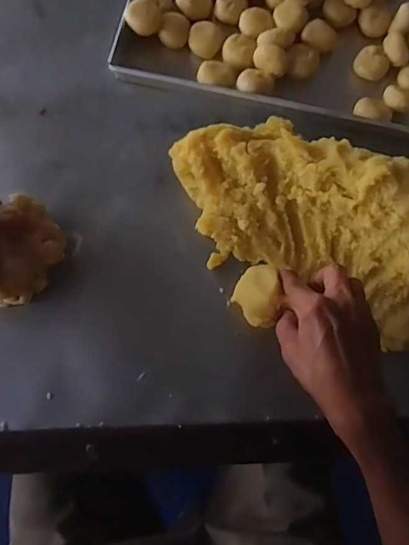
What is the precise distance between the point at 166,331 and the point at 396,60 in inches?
15.98

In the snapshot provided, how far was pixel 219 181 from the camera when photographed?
47.8 cm

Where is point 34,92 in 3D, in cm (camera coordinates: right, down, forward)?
(-18.8, -20.2, 58.1)

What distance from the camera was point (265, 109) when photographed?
540mm

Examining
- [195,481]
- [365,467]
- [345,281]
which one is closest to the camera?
[365,467]

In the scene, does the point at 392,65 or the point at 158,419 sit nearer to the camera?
the point at 158,419

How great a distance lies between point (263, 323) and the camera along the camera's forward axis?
17.76 inches

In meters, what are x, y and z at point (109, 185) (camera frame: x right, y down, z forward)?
(-0.101, -0.093, 0.541)

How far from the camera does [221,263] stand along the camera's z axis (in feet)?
1.659

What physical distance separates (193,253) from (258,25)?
0.916ft

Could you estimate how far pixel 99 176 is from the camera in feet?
1.786

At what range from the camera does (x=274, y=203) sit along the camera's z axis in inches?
18.63

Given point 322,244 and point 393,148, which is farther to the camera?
point 393,148

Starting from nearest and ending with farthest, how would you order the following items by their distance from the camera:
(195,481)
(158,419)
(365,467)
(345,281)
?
1. (365,467)
2. (345,281)
3. (158,419)
4. (195,481)

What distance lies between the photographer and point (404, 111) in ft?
1.746

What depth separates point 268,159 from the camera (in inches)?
18.34

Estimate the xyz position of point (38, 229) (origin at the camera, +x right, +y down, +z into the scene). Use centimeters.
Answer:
(-15.8, -4.1, 49.1)

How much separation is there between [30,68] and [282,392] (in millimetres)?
461

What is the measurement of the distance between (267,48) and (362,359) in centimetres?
36.3

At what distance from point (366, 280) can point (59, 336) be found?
1.020ft

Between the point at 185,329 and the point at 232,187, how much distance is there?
0.150 meters

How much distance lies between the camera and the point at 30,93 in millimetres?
579
